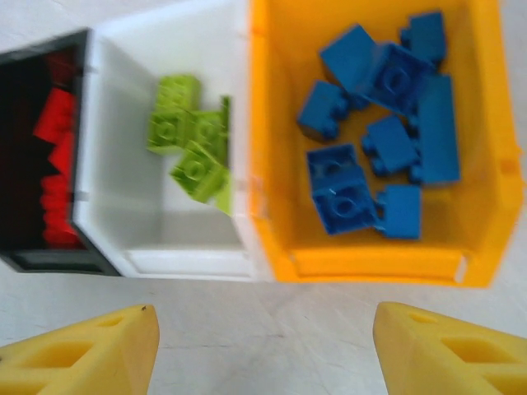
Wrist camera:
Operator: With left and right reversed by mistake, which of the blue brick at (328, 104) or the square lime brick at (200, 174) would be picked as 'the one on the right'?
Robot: The square lime brick
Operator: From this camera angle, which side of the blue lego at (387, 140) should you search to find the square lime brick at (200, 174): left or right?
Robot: Left
